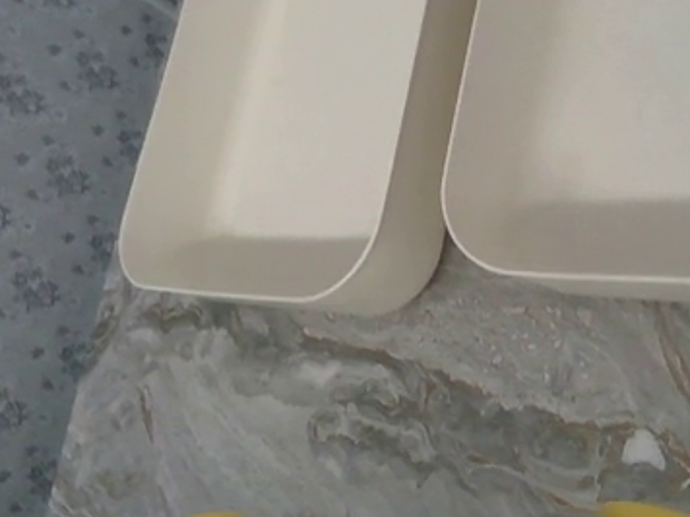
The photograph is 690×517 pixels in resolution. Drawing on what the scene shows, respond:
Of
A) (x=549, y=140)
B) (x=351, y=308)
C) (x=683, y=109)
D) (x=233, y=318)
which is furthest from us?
(x=233, y=318)

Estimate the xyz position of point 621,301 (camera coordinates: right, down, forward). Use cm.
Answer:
(14.4, 2.2, 38.4)

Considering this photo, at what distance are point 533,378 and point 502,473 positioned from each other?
0.05m

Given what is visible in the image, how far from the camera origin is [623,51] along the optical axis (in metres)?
0.42

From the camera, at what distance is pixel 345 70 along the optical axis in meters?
0.57

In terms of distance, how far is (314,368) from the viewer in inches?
20.27

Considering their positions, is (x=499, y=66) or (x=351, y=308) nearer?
(x=499, y=66)

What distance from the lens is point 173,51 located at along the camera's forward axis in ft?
1.96

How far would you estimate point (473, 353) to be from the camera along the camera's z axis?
43.5 cm

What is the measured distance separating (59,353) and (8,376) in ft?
0.17

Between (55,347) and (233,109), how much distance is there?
0.31 meters

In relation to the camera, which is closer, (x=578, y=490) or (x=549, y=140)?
(x=578, y=490)

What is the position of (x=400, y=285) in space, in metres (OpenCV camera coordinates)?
(0.033, 0.016, 0.441)

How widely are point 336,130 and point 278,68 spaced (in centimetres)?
10.7

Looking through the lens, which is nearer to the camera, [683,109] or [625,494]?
[625,494]

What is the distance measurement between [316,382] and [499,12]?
0.860ft

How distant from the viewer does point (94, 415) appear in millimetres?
677

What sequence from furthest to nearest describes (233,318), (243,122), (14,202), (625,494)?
1. (14,202)
2. (243,122)
3. (233,318)
4. (625,494)

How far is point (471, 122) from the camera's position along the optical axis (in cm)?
39.3

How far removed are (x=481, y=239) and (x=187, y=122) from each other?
0.32m

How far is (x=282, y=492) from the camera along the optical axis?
504 mm

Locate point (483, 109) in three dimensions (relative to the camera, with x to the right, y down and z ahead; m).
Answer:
(0.075, -0.080, 0.401)

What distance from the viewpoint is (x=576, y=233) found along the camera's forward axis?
402 millimetres
